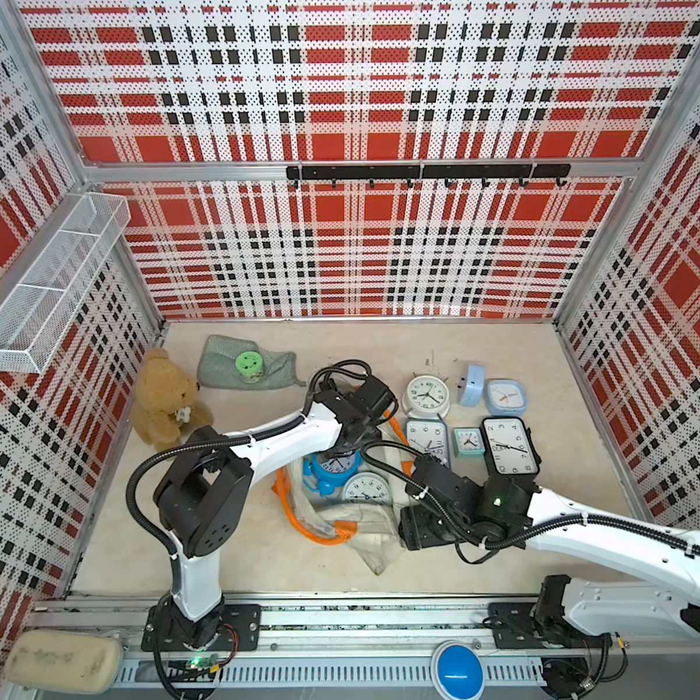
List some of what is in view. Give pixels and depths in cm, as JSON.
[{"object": "black hook rail", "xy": [524, 172], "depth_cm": 90.5}]
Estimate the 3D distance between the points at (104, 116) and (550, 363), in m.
1.17
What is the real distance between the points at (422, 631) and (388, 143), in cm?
94.1
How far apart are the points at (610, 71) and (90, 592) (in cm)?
137.0
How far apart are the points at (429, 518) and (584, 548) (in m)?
0.24
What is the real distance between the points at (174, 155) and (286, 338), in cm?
52.2
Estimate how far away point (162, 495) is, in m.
0.51
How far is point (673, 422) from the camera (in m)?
0.86
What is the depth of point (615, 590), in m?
0.57
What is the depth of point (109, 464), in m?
1.01
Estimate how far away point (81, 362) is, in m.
0.92
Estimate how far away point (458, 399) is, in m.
1.03
